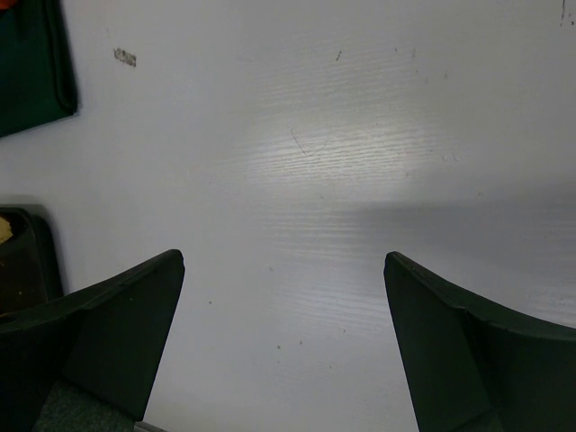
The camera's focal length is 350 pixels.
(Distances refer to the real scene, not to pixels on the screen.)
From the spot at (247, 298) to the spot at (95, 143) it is 0.223 meters.
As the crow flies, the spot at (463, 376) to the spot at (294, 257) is 0.190 meters.
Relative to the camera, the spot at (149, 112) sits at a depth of 0.311 meters.
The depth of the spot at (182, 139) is 0.298 meters.
